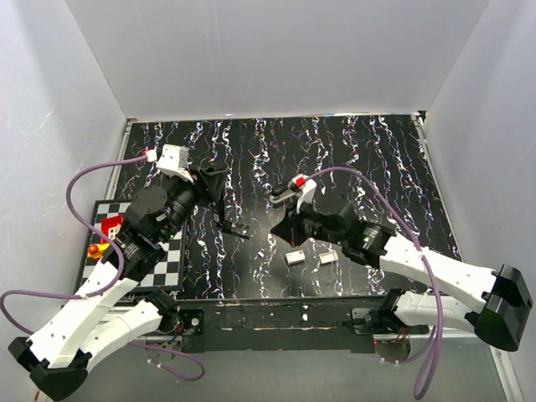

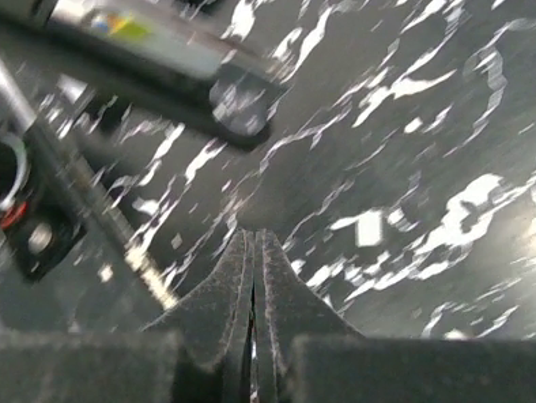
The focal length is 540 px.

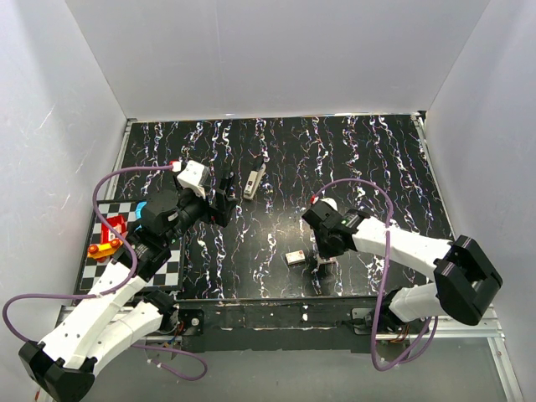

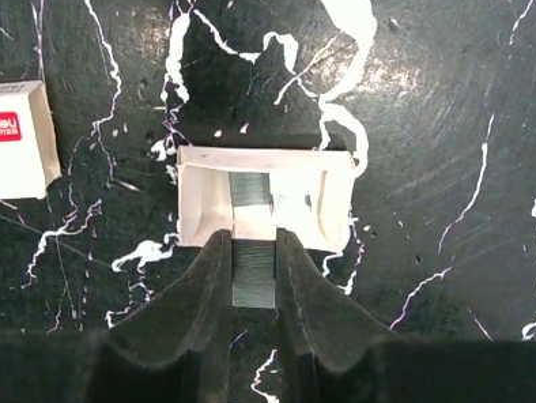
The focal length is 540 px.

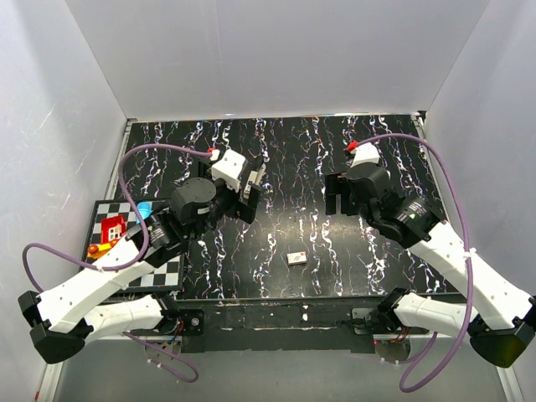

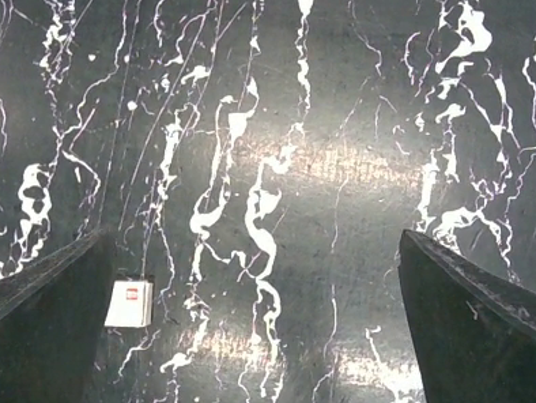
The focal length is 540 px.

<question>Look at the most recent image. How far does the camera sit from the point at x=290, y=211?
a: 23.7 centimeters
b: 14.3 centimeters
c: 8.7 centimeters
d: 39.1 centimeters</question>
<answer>d</answer>
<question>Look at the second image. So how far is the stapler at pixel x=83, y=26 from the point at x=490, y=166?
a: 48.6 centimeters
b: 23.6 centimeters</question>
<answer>b</answer>
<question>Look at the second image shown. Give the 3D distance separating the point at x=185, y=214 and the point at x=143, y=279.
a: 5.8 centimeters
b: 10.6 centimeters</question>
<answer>a</answer>
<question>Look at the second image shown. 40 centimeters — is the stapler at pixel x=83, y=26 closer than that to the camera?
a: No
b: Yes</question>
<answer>b</answer>
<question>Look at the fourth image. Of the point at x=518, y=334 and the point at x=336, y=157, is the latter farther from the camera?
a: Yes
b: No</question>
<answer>b</answer>
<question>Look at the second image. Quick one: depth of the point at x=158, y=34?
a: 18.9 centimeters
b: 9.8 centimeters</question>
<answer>a</answer>
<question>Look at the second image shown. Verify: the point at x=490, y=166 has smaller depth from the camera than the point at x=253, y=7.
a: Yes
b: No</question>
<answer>a</answer>
